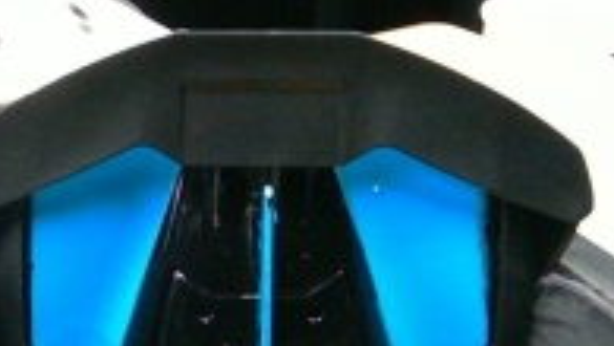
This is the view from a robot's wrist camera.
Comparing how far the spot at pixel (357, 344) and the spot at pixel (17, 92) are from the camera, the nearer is the spot at pixel (357, 344).
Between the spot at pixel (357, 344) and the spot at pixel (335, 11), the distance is 172 cm.
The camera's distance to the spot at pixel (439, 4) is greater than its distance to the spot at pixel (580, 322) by 179 cm.
